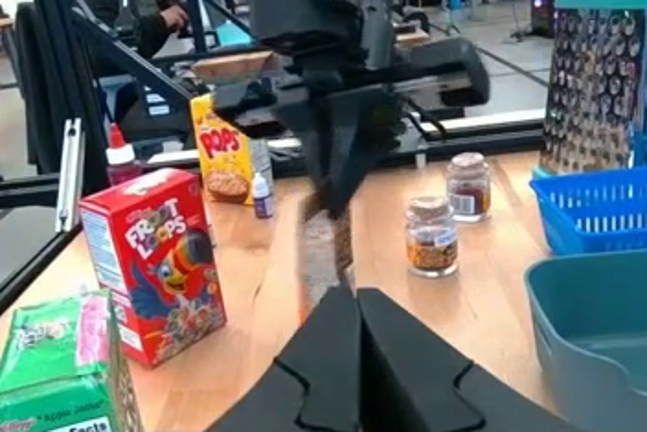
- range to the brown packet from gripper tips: 26.3 centimeters.
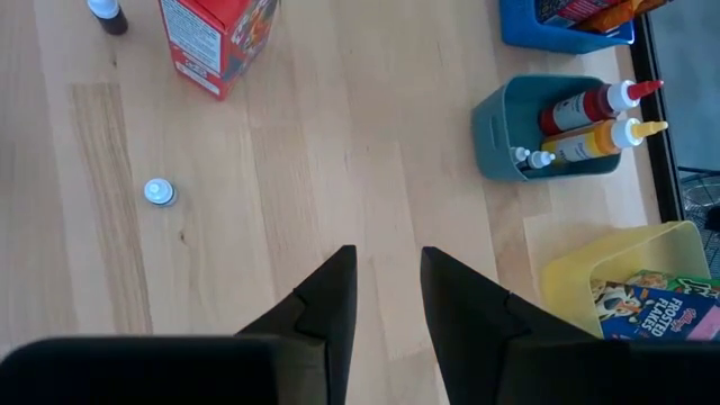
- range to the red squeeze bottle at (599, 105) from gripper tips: 36.1 centimeters.
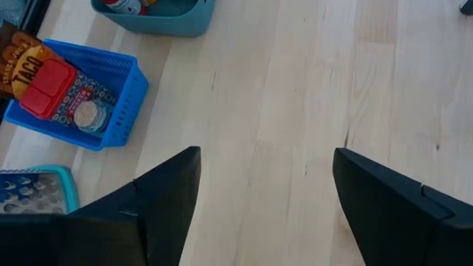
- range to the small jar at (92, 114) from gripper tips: 26.9 centimeters.
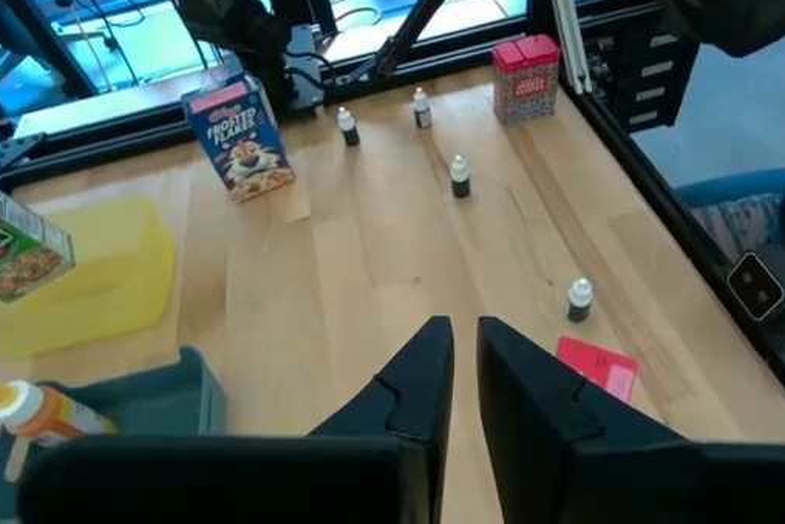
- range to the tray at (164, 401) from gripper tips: 40.0 centimeters.
